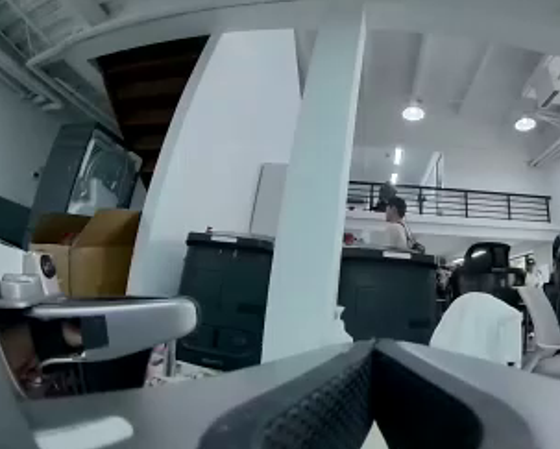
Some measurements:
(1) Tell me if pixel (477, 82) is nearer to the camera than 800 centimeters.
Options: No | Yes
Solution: Yes
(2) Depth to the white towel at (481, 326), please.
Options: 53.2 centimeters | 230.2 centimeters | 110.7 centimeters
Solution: 53.2 centimeters
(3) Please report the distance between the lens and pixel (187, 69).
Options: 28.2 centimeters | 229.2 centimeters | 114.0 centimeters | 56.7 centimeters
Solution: 229.2 centimeters
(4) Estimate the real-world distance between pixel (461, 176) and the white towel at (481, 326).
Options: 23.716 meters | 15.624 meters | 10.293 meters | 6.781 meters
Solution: 6.781 meters
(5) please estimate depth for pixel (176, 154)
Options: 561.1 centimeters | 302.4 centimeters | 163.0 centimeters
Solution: 163.0 centimeters
